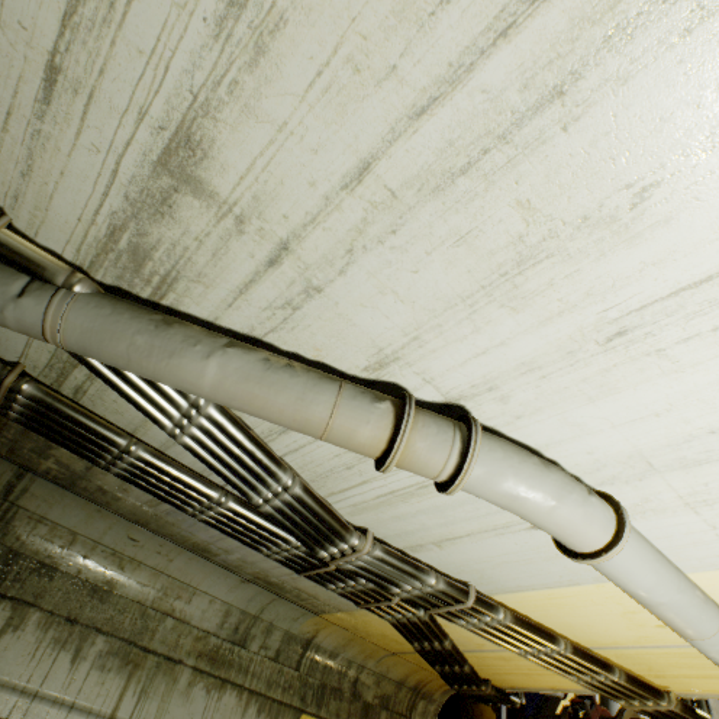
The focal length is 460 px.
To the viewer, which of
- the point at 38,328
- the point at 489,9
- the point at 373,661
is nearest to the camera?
the point at 489,9

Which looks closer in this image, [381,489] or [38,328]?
[38,328]

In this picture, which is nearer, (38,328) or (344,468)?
(38,328)

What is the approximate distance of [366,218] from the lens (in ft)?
4.49

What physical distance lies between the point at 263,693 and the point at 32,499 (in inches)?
102

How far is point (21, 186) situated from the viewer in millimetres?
1491

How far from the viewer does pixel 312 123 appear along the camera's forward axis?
1214 millimetres

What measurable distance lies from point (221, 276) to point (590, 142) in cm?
114

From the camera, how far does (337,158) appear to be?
4.15 feet

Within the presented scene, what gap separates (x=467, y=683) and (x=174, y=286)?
476 centimetres

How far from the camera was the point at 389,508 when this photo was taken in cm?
254

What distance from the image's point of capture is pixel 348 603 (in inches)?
151

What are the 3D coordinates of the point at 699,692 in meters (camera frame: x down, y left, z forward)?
(2.62, -2.65, 3.68)

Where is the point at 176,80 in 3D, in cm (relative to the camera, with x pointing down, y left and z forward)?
(-71, 47, 119)

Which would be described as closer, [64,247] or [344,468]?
[64,247]

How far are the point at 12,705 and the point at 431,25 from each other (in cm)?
426

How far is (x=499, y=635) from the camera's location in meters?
3.22

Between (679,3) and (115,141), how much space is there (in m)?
1.37

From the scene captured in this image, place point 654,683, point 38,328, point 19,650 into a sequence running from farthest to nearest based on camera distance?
point 654,683, point 19,650, point 38,328

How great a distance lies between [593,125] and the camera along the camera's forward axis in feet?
3.68

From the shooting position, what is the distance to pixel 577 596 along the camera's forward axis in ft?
9.46

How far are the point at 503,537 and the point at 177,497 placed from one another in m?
1.90

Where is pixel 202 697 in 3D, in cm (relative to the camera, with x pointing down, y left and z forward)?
(279, 130, 361)
